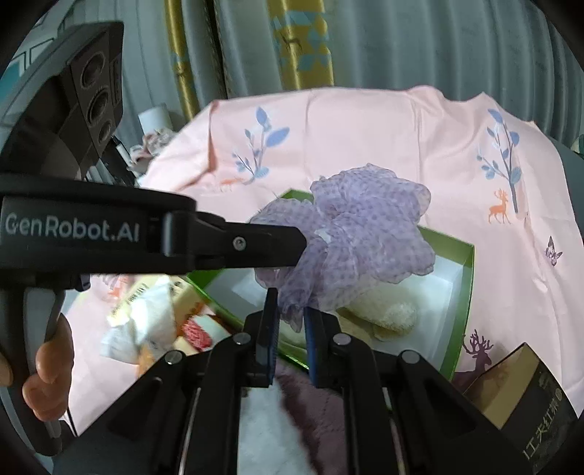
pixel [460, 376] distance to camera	150 mm
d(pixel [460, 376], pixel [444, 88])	906 mm
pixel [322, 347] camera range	74 mm
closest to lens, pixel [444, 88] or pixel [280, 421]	pixel [280, 421]
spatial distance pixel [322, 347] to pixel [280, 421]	69 mm
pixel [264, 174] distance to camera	512 mm
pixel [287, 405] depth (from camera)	106 mm
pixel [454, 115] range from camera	331 mm
